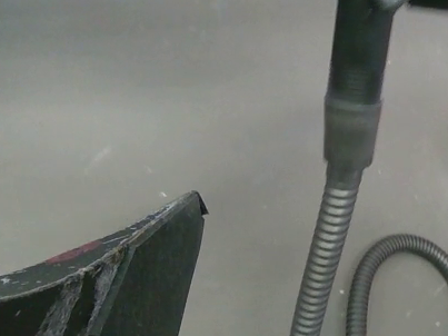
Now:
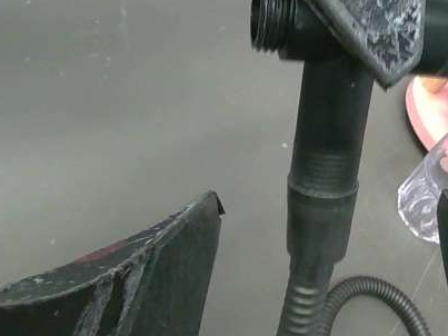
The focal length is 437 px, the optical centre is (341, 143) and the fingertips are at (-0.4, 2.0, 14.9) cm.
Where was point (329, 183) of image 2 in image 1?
[354, 95]
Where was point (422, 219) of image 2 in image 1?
out of view
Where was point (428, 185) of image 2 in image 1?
out of view
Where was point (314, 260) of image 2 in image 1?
[345, 165]
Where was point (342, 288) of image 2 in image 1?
[390, 243]
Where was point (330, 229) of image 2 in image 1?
[358, 139]
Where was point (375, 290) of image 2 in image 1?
[422, 250]
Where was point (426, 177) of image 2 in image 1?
out of view
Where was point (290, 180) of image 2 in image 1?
[327, 100]
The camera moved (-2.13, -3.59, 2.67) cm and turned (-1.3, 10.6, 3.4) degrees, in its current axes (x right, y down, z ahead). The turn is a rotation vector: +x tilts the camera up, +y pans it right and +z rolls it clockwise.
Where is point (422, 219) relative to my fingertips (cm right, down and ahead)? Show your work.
Match in image 1: out of view, so can't triangulate
Depth by eye ≈ 38.4 cm
Right of the camera = (x - centre x) · depth / focal length = (422 - 341) · 38.4 / 437 = 7.1 cm
Down from the camera = (y - centre y) · depth / focal length = (219 - 143) · 38.4 / 437 = 6.7 cm
Offset = (right, down, depth) - fingertips = (7.1, 6.7, 38.4) - (-0.4, 2.0, 14.9) = (7.5, 4.7, 23.5) cm
Is that point where the fingertips would close? no
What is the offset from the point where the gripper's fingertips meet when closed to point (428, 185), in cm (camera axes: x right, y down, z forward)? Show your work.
Match in image 1: out of view, so can't triangulate
Depth by eye ≈ 37.1 cm
Right of the camera = (x - centre x) · depth / focal length = (428 - 341) · 37.1 / 437 = 7.4 cm
Down from the camera = (y - centre y) · depth / focal length = (185 - 143) · 37.1 / 437 = 3.6 cm
Offset = (right, down, depth) - fingertips = (7.4, 3.6, 37.1) - (-0.4, 2.0, 14.9) = (7.8, 1.6, 22.2) cm
Is that point where the fingertips would close? no
